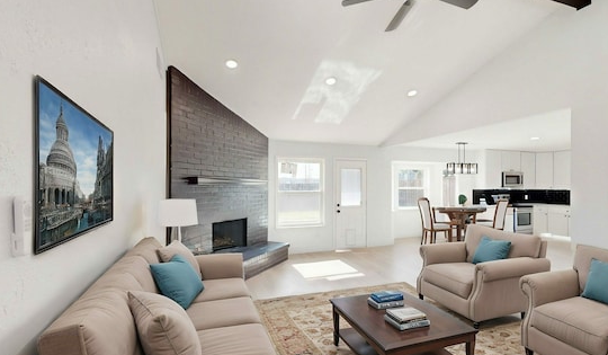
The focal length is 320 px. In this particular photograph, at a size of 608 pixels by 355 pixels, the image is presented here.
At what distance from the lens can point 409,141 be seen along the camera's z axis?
6.05 m

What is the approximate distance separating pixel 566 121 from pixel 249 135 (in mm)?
4434

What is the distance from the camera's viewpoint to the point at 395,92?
486 centimetres

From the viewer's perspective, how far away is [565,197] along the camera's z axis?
7.95m

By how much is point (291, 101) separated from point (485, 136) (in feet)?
11.4

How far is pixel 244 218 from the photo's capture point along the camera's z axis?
206 inches

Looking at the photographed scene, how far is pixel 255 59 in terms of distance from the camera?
12.1 feet

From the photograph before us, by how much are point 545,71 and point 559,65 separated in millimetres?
152

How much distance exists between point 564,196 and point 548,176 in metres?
0.60

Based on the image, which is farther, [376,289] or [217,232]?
[217,232]

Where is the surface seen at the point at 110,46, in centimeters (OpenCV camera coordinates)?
(-114, -77, 189)

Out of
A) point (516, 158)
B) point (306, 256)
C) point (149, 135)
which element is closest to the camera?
point (149, 135)

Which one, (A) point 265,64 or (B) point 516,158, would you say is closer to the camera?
(A) point 265,64

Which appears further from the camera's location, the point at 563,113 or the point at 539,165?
the point at 539,165

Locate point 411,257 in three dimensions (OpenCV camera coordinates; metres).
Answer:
(1.93, 1.44, 5.85)

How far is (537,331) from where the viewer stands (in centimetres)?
237

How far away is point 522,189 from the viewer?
8.33 m

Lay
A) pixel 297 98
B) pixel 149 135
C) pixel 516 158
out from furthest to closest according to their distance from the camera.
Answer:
pixel 516 158 → pixel 297 98 → pixel 149 135

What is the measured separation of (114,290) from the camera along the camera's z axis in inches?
54.4

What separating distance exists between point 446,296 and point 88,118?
334 centimetres

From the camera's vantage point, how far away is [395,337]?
2003mm

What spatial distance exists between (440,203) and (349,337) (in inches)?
248

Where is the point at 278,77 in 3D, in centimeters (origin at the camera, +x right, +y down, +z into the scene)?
(-32, -125, 408)
